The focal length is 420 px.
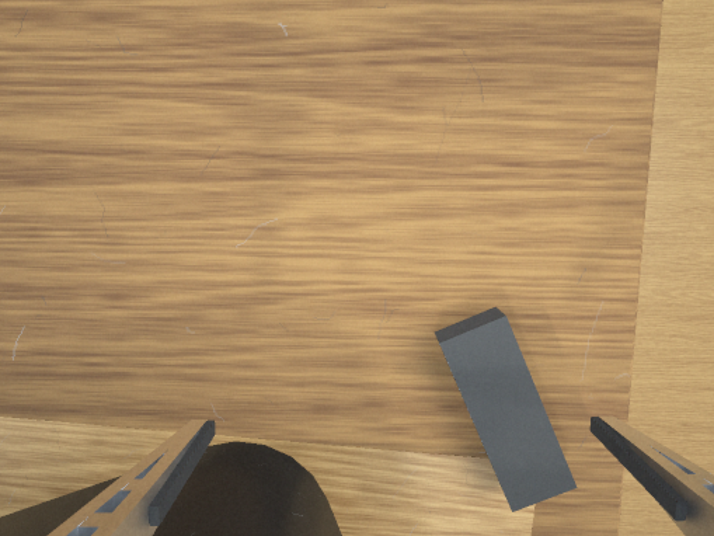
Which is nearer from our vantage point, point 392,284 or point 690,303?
point 392,284

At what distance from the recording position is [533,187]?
0.461 ft

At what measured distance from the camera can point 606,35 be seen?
13.2cm

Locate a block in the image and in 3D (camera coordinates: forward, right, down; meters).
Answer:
[505,409], at (0.140, 0.049, 0.047)

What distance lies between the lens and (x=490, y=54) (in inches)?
5.29

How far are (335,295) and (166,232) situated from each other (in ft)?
0.208

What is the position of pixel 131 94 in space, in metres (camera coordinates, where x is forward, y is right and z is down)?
(0.141, -0.077, -0.059)

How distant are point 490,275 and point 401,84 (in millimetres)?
72

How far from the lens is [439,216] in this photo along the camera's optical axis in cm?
14.3

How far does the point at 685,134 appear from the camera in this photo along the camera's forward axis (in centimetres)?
81.6

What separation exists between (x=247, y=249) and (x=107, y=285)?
0.172 feet

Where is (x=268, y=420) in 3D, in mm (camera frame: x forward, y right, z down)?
(157, -32, 56)

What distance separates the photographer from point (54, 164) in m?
0.146

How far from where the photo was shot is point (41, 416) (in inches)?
6.33

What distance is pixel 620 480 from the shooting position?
156mm
